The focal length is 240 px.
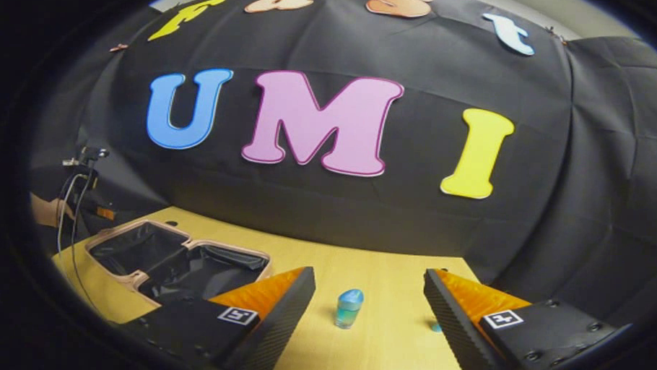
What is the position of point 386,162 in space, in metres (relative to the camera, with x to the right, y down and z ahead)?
(0.138, -0.060, 0.532)

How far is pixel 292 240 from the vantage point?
2.284ft

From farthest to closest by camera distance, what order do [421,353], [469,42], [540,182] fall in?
[540,182] → [469,42] → [421,353]

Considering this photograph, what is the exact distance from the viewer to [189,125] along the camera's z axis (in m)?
0.545

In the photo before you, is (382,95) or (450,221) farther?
(450,221)

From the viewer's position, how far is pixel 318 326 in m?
0.355

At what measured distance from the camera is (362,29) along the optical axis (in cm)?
44.8

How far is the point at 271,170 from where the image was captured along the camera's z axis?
56.9cm

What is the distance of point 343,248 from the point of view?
2.239ft

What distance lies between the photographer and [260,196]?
609 millimetres

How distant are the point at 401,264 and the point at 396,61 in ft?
2.086

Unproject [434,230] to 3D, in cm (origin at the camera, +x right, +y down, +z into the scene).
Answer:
(29.6, 14.9, 58.4)

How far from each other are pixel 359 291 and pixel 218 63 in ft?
2.268

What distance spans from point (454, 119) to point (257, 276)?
0.628m

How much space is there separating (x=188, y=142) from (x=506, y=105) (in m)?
0.903

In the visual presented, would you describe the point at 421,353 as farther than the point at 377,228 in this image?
No

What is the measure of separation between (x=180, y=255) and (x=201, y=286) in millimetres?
91

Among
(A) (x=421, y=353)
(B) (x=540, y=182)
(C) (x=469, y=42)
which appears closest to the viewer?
(A) (x=421, y=353)

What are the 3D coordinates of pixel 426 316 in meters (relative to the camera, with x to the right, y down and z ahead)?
(0.200, 0.332, 0.389)

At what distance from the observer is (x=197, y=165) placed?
591 millimetres

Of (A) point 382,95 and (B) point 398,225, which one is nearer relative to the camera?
(A) point 382,95

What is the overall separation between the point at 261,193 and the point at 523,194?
2.558ft

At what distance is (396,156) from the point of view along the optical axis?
0.524 meters
